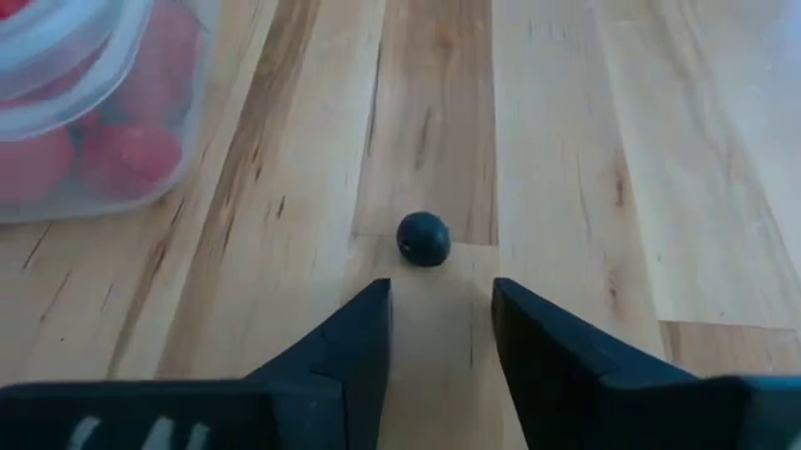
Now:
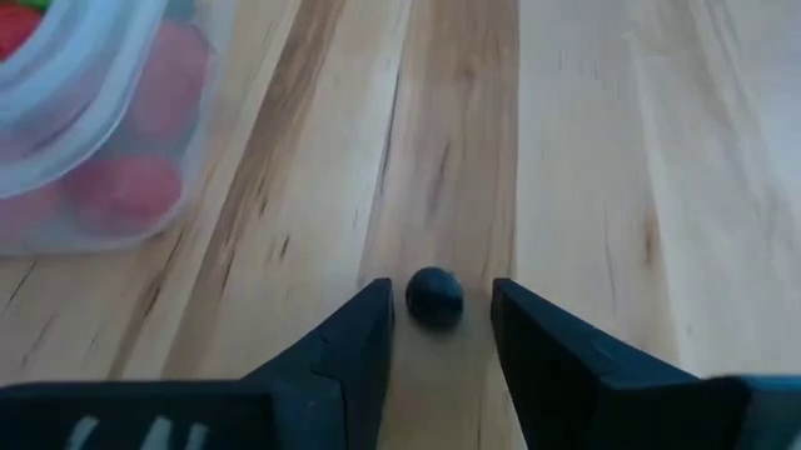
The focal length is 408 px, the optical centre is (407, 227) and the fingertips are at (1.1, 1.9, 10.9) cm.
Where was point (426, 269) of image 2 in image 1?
[414, 213]
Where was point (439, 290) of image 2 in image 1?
[428, 232]
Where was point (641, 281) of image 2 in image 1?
[614, 222]
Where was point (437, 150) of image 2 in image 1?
[419, 112]
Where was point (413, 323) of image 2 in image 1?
[404, 262]
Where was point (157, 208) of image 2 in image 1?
[158, 173]
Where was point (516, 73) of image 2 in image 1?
[490, 41]
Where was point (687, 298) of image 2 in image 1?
[657, 232]
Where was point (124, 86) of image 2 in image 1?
[133, 39]
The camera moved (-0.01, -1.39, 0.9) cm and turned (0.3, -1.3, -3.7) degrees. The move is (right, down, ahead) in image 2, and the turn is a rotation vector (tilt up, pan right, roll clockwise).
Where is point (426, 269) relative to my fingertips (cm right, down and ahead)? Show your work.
Same point in image 1: (414, 213)
Lens distortion: small
With the camera's turn undone = (414, 213) rotated by (-0.3, 1.3, 3.7) degrees = (424, 216)
Shift in y = 216 − 269 = -53 px
Pixels from centre = 216 − 227 = -11 px
Depth = (focal length × move down − pixels from centre × move ahead) / shift = (408 × (-1.39) − (-11) × 0.9) / (-53) = (-567.12 − (-9.9)) / (-53) = -557.22 / (-53) = 10.5 cm
Right of the camera = (x − centre x) × depth / focal length = (426 − 407) × 10.5 / 408 = 0.5 cm
Down from the camera = (y − centre y) × depth / focal length = (269 − 227) × 10.5 / 408 = 1.1 cm
From the fingertips = (right, down, depth) − fingertips = (0.5, 1.1, 10.5) − (1.1, 1.9, 10.9) = (-0.6, -0.8, -0.4) cm
Is that point where the fingertips would close? yes
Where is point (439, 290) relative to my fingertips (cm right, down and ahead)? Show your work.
Same point in image 1: (428, 232)
Lens distortion: small
With the camera's turn undone = (428, 232) rotated by (-0.3, 1.3, 3.7) degrees = (437, 236)
Shift in y = 236 − 290 = -54 px
Pixels from centre = 236 − 227 = 9 px
Depth = (focal length × move down − pixels from centre × move ahead) / shift = (408 × (-1.39) − 9 × 0.9) / (-54) = (-567.12 − 8.1) / (-54) = -575.22 / (-54) = 10.7 cm
Right of the camera = (x − centre x) × depth / focal length = (439 − 407) × 10.7 / 408 = 0.8 cm
Down from the camera = (y − centre y) × depth / focal length = (290 − 227) × 10.7 / 408 = 1.7 cm
From the fingertips = (right, down, depth) − fingertips = (0.8, 1.7, 10.7) − (1.1, 1.9, 10.9) = (-0.3, -0.2, -0.2) cm
Is that point where the fingertips would close? yes
